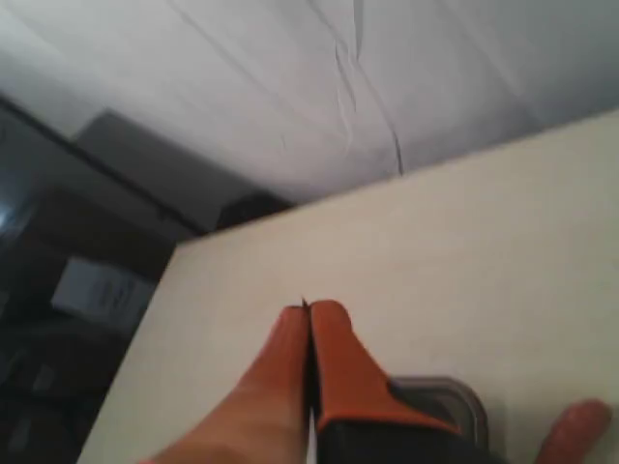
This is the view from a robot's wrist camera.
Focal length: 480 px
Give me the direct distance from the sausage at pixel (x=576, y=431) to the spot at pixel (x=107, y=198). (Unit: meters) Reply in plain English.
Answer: The segment joining the sausage at pixel (x=576, y=431) and the spot at pixel (x=107, y=198) has a length of 1.629 m.
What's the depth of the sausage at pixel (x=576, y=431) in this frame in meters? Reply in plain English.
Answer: In camera coordinates, the sausage at pixel (x=576, y=431) has a depth of 0.369 m.
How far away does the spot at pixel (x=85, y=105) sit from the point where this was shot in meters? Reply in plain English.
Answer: The spot at pixel (x=85, y=105) is at a depth of 0.992 m.
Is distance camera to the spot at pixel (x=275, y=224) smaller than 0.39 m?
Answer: No.
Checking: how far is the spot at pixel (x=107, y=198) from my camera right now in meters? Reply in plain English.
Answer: Looking through the camera, the spot at pixel (x=107, y=198) is about 1.699 m away.
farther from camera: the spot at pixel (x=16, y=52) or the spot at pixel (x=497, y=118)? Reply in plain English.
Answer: Between the spot at pixel (x=497, y=118) and the spot at pixel (x=16, y=52), the one that lies farther from the camera is the spot at pixel (x=16, y=52).
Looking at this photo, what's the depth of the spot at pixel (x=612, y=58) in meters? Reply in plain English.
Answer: From the viewpoint of this photo, the spot at pixel (x=612, y=58) is 0.546 m away.
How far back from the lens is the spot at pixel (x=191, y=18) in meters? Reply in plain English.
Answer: The distance between the camera and the spot at pixel (x=191, y=18) comes out to 0.681 m.
